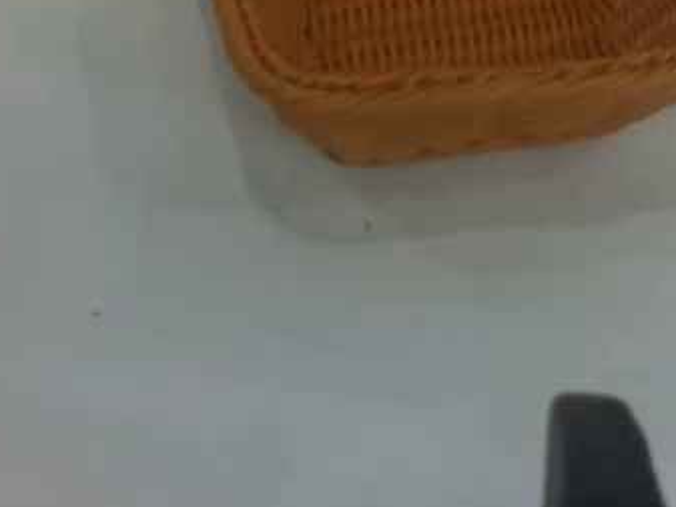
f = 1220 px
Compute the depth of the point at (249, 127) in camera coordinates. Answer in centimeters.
49.6 cm
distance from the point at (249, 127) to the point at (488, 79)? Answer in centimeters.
13.1 cm
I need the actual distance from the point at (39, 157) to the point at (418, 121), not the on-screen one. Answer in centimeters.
16.4 cm
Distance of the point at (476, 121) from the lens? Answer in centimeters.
42.5 cm
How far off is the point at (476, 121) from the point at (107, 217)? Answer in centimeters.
15.1 cm
